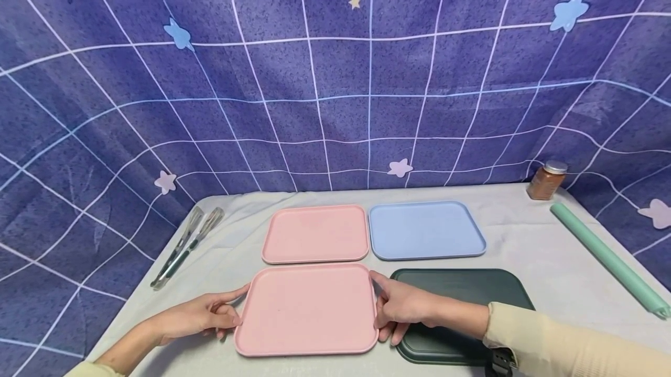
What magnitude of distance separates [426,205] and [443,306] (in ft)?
1.086

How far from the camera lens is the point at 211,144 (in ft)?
1.987

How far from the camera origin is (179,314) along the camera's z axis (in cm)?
37.8

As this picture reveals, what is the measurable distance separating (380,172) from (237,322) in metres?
0.468

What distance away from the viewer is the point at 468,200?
2.079 ft

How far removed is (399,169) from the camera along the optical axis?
0.631 metres

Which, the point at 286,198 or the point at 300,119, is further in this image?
the point at 286,198

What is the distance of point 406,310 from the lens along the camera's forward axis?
1.131 feet

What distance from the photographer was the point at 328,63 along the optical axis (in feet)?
1.466

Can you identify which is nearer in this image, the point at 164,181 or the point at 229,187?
the point at 164,181

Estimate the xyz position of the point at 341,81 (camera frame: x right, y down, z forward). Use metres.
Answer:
(-0.001, -0.224, 0.470)

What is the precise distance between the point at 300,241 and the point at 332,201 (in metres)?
0.157

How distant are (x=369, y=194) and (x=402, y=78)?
1.118 ft

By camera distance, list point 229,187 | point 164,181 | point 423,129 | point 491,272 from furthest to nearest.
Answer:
point 229,187, point 164,181, point 423,129, point 491,272

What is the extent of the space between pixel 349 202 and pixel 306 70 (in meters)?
0.360

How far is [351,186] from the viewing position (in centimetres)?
69.6

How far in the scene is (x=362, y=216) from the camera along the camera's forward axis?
609 millimetres

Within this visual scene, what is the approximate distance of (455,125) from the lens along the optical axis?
0.520 m

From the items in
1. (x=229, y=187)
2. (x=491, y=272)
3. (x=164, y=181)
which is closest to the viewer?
(x=491, y=272)

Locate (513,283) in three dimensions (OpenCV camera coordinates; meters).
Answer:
(0.312, 0.191, 0.455)

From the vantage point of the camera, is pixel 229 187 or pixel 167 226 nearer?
pixel 167 226

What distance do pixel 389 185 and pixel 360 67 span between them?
0.353m

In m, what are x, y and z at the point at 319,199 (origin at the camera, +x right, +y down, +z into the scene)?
(-0.061, 0.034, 0.683)
